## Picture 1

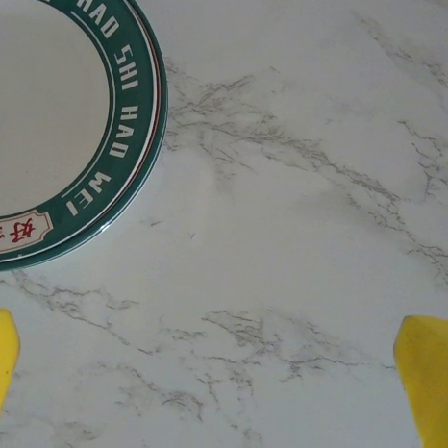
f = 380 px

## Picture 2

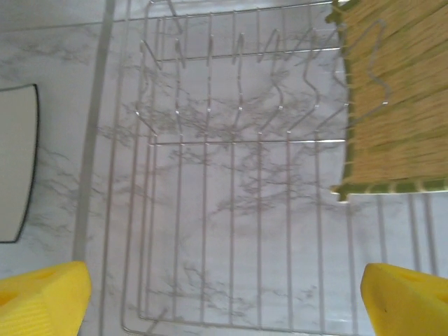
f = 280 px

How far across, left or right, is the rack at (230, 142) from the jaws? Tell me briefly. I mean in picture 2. Maybe 0.6 centimetres to the right.
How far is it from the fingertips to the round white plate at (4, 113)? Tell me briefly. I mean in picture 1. Looks like 19.1 centimetres.
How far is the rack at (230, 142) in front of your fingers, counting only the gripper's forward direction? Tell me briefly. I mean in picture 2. 25.0 centimetres from the fingertips.
